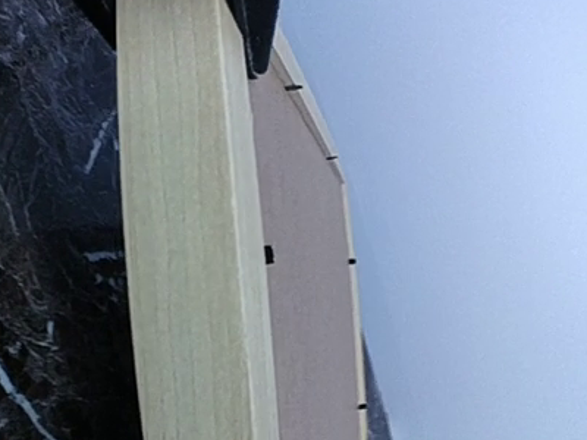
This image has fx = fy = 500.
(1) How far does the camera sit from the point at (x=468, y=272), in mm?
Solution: 612
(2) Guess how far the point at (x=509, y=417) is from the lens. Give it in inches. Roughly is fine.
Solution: 24
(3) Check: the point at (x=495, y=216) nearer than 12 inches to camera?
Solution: Nope
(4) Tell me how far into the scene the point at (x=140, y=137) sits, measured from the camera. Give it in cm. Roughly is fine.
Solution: 10
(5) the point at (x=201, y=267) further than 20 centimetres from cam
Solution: Nope
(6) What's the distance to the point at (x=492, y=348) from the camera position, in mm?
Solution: 609
